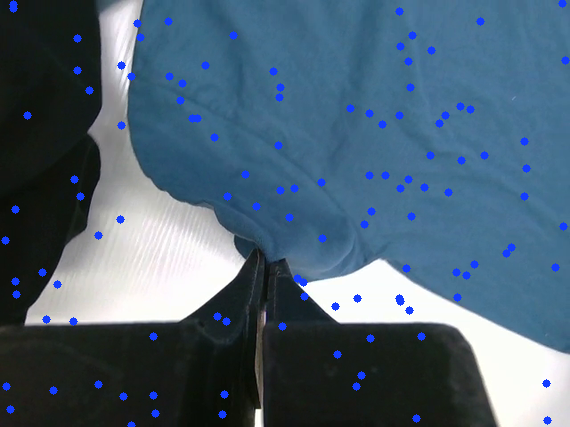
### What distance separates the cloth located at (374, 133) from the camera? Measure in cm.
27.7 cm.

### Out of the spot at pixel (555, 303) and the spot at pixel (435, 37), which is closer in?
The spot at pixel (435, 37).

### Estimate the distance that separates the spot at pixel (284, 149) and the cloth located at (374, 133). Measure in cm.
7.6 cm.

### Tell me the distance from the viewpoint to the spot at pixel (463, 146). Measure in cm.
30.8 cm.

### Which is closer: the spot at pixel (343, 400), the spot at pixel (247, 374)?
The spot at pixel (343, 400).

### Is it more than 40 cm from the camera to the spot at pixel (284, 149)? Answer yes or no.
No.

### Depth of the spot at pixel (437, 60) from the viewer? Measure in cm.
28.2 cm.

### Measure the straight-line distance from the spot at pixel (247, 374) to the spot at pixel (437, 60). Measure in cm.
30.0 cm.

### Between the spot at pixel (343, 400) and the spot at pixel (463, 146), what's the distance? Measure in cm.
32.6 cm.

